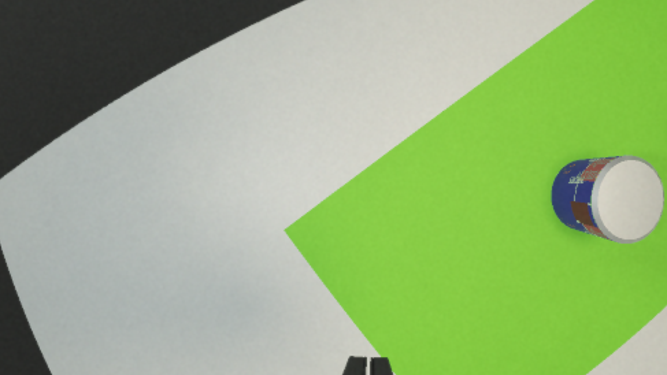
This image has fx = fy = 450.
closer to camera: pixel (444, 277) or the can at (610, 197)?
The can at (610, 197) is nearer.
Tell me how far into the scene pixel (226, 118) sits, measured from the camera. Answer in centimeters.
It's 47.1 cm away.
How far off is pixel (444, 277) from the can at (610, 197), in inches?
Around 7.4 in.
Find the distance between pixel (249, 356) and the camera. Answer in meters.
It's 0.474 m away.
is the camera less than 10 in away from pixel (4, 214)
No
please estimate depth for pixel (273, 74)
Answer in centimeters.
Looks like 46.2 cm.
